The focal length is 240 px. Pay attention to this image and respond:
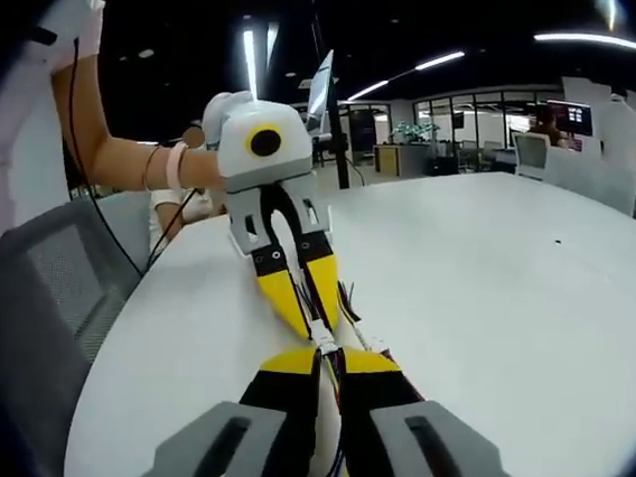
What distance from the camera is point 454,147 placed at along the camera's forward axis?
4.163m

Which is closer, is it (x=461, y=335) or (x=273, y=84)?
(x=461, y=335)

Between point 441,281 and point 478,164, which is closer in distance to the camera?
point 441,281

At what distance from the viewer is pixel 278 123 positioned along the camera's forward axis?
6.11 inches

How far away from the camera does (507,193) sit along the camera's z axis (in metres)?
0.457

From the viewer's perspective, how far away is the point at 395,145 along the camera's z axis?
14.599 ft

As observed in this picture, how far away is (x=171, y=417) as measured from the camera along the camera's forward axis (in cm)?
9.7

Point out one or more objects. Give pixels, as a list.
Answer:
- office chair [36, 320]

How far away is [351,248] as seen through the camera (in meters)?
0.294

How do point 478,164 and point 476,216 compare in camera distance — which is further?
point 478,164

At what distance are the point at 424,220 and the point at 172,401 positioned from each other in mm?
387

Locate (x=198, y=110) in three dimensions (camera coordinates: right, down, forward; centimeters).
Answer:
(-275.4, -295.7, 434.1)

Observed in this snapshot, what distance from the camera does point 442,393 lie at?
0.099 meters

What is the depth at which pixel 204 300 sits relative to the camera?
223mm

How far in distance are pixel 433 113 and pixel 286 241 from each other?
6479 mm

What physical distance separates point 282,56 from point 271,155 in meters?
4.419

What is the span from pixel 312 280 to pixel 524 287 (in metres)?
0.201

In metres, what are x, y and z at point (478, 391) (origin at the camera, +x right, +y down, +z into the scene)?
(0.093, 0.089, 0.091)
